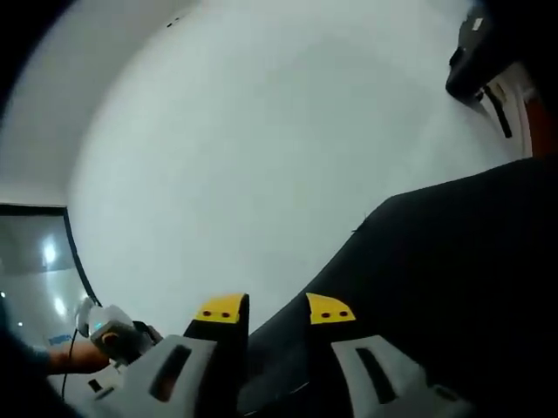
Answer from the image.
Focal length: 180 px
From where the camera stands, is the point at (x=282, y=303) or the point at (x=191, y=71) closer? Tell me briefly.
Answer:
The point at (x=282, y=303).
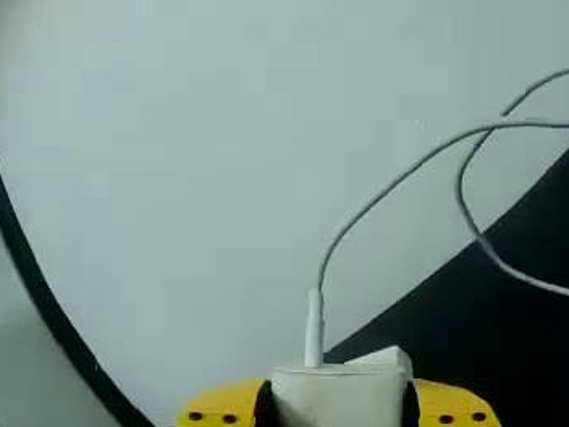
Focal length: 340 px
From where the camera stands, is the point at (x=398, y=39) or the point at (x=102, y=138) closer? Tell me briefly.
Answer:
The point at (x=398, y=39).
